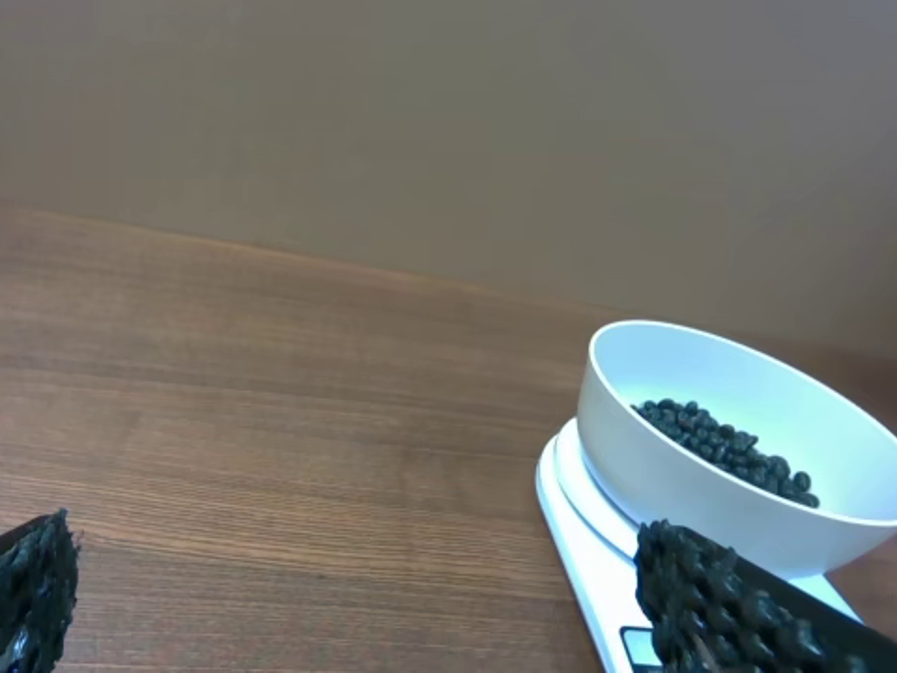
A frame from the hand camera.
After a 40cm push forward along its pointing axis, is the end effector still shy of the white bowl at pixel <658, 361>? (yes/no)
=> No.
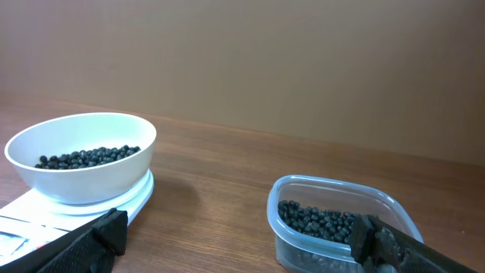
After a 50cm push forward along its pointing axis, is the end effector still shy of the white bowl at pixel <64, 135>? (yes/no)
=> No.
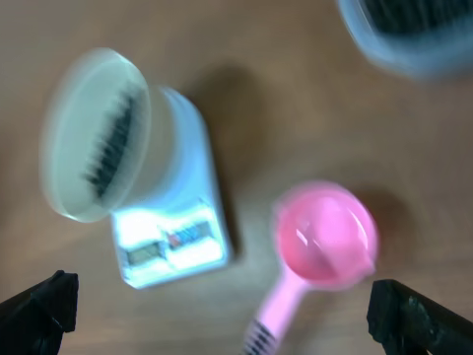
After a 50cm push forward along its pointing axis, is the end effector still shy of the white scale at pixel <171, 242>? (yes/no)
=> No.
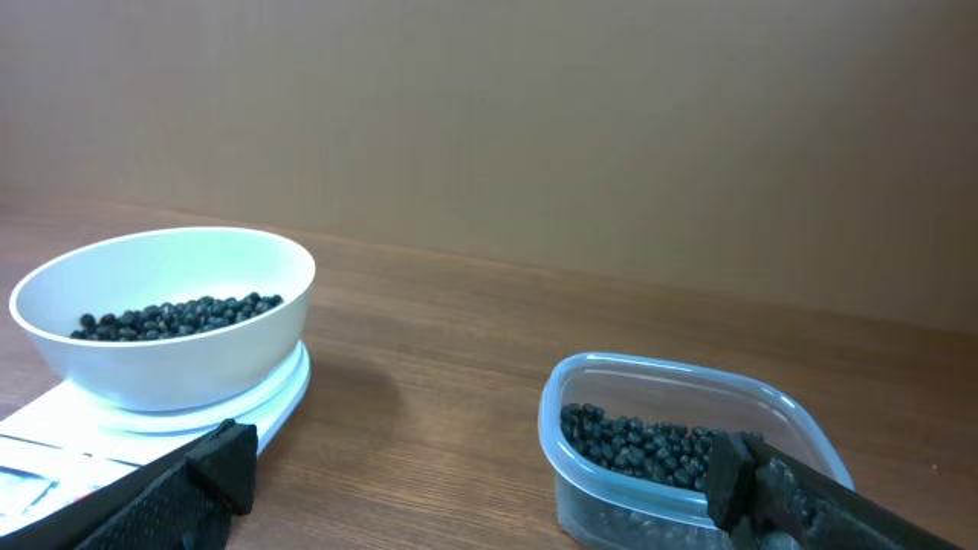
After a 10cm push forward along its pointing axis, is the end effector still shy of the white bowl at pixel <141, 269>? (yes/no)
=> Yes.
